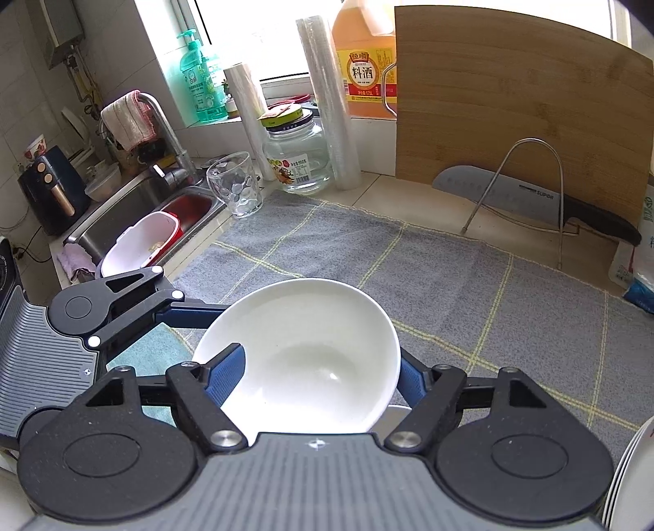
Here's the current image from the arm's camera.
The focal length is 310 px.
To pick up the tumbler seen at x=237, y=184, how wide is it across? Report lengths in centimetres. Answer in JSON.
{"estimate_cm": 7.6}
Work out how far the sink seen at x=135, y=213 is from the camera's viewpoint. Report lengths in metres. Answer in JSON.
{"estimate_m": 0.920}
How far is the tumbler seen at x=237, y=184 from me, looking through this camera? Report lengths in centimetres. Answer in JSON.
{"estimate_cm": 47.3}
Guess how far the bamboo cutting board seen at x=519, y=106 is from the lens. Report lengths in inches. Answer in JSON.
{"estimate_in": 10.0}
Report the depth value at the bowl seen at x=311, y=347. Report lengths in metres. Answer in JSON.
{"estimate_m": 0.160}
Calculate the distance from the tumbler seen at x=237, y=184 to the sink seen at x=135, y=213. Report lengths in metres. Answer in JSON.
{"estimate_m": 0.677}
